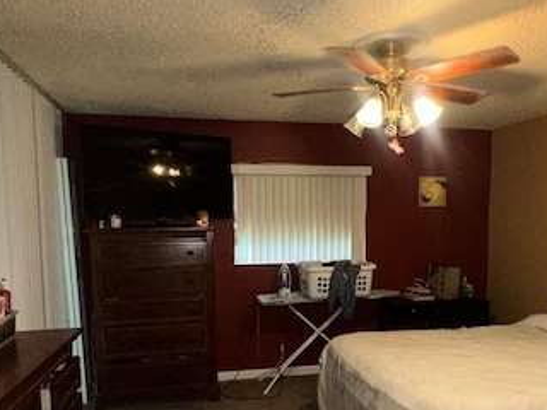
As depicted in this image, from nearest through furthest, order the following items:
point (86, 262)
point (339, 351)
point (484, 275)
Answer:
point (339, 351) → point (86, 262) → point (484, 275)

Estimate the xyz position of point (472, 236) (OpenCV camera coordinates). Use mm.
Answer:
(2105, 358, 4442)

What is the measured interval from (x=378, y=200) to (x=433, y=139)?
832 mm

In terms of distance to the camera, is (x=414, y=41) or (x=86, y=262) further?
(x=86, y=262)

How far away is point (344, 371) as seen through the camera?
2.48 meters

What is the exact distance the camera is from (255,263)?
4.07 meters

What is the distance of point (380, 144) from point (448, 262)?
1.42 meters

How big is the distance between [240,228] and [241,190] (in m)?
0.35

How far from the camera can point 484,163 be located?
14.7ft

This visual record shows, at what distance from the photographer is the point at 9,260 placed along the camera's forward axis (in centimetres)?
232

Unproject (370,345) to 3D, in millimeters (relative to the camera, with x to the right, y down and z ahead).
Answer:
(601, 881, 2542)

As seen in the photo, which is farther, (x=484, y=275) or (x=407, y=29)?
(x=484, y=275)

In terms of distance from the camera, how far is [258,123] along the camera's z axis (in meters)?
4.11

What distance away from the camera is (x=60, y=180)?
3447mm

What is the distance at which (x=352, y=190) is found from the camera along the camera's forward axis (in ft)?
13.8

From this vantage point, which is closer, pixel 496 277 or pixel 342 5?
pixel 342 5

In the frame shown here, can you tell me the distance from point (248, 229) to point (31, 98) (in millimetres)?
1956

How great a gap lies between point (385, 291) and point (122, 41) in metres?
3.02

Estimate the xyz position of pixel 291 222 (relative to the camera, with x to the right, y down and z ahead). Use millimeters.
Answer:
(184, 201, 4135)

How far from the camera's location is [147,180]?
3.61m

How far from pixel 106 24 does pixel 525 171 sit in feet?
12.0

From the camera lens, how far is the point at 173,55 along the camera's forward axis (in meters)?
2.55

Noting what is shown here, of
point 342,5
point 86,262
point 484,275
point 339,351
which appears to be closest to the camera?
point 342,5
